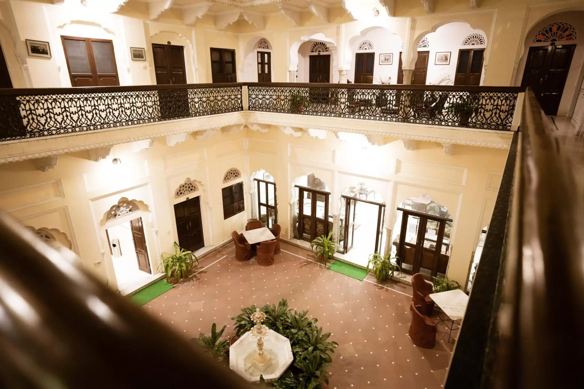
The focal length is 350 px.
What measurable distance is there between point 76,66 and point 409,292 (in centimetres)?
998

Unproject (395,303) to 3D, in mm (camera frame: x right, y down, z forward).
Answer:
(2627, 2780, 8812)

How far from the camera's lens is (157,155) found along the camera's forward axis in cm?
923

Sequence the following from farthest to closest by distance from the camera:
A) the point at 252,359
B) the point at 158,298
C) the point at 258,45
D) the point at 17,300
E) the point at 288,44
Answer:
the point at 258,45, the point at 288,44, the point at 158,298, the point at 252,359, the point at 17,300

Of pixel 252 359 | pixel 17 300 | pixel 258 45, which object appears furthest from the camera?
pixel 258 45

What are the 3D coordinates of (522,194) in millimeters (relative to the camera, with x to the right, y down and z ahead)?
(470, 0, 705)

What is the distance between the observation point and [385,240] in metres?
9.98

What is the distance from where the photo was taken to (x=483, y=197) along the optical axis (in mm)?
8234

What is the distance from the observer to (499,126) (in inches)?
285

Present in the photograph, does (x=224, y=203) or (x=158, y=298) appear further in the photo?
(x=224, y=203)

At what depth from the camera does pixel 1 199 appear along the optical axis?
21.7 ft

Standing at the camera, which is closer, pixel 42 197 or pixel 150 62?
pixel 42 197

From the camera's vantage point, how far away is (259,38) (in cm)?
1183

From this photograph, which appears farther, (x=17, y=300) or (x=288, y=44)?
(x=288, y=44)

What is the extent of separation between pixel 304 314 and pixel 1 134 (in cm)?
658

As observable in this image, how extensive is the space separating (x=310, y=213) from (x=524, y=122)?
962 centimetres

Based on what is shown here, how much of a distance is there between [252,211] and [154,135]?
17.3ft

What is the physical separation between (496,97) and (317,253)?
6362 millimetres

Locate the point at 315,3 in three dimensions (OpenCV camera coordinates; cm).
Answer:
(63, -505, 917)

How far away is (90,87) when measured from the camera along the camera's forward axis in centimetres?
714

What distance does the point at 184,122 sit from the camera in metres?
8.91

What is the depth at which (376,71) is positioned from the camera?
13.5m

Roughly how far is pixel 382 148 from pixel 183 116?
533 centimetres
